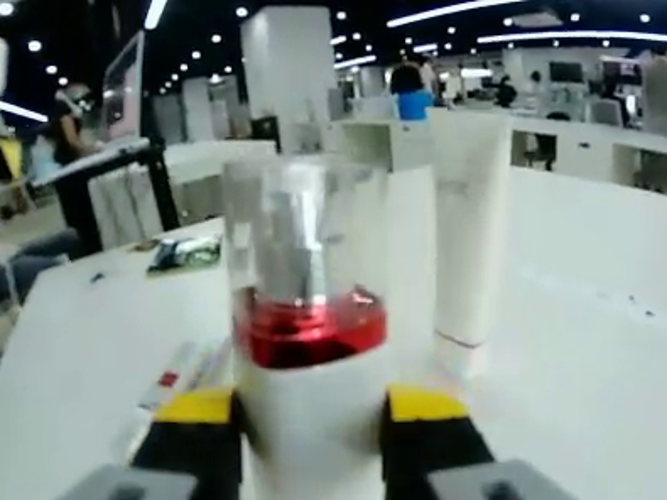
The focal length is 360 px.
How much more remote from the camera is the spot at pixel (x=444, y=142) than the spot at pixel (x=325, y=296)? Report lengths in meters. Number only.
0.120

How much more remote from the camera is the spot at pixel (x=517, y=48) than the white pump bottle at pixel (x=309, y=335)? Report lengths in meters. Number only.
4.740

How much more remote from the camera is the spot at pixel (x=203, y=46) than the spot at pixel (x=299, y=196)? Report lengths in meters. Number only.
4.828

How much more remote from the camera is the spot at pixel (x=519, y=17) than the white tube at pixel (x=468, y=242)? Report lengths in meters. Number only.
4.324

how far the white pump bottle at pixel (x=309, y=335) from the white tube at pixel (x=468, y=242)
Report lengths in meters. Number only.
0.154

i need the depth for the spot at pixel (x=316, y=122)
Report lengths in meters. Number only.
4.054

